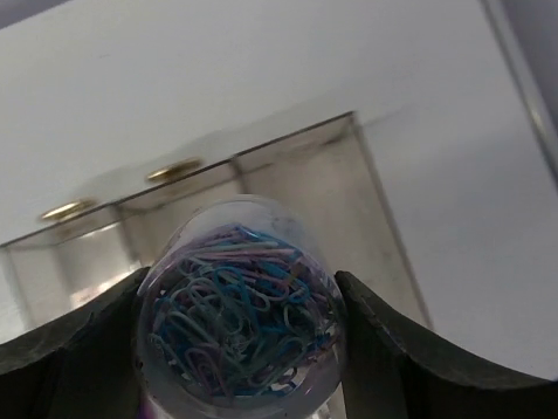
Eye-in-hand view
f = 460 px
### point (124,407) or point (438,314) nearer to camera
Point (124,407).

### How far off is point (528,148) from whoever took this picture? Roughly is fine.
0.34 m.

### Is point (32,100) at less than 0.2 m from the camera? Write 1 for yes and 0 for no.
0

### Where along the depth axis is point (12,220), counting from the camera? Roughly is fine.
0.34 m.

